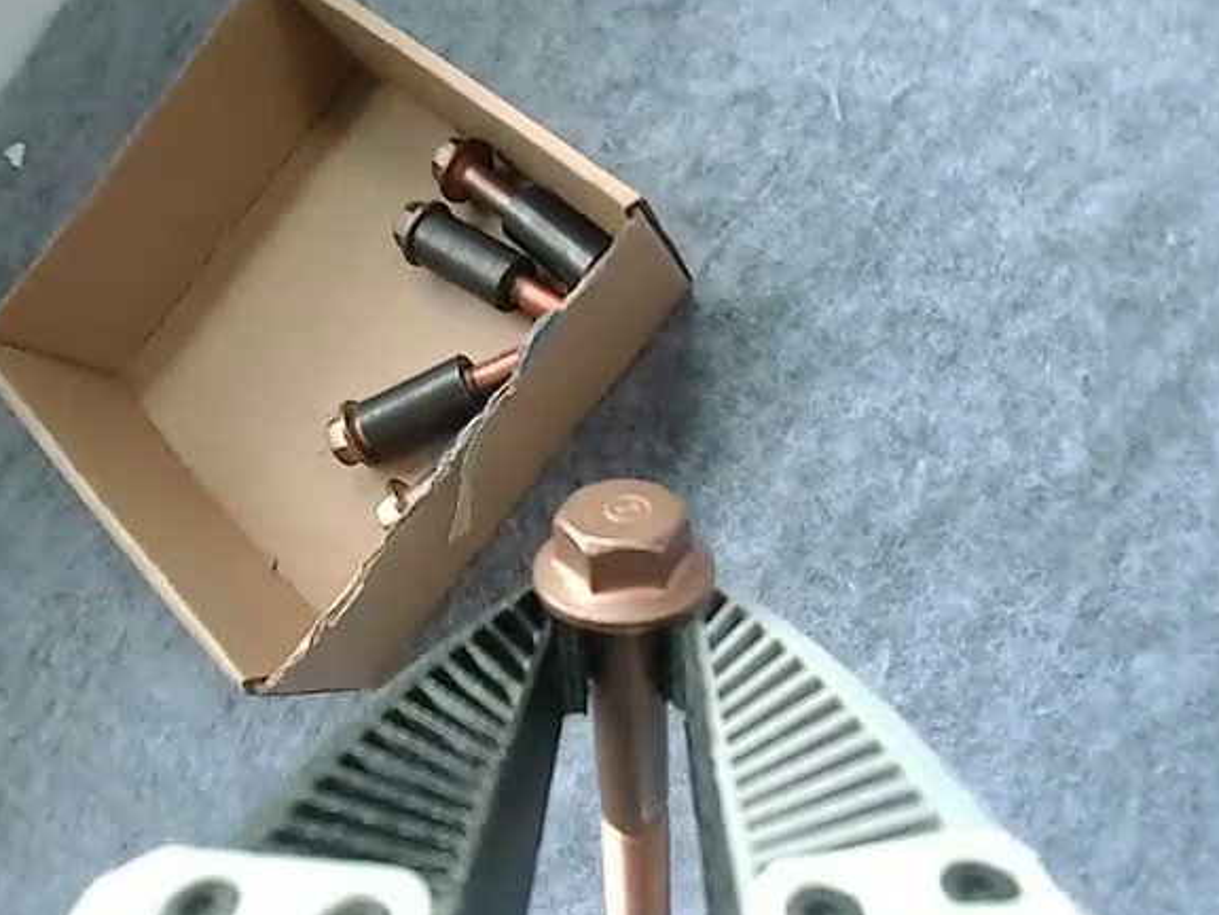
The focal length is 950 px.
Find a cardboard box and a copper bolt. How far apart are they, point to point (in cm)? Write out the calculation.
Cardboard box: pixel (227, 291), depth ≈ 32.1 cm
Copper bolt: pixel (623, 568), depth ≈ 11.4 cm
Difference across the image ≈ 15.1 cm
Depth difference = 32.1 − 11.4 = 20.7 cm
Distance = √(difference across the image² + depth difference²) = √(15.1² + 20.7²) = 25.6 cm
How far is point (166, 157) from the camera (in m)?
0.292
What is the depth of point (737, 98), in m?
0.277
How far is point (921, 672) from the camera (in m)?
0.227
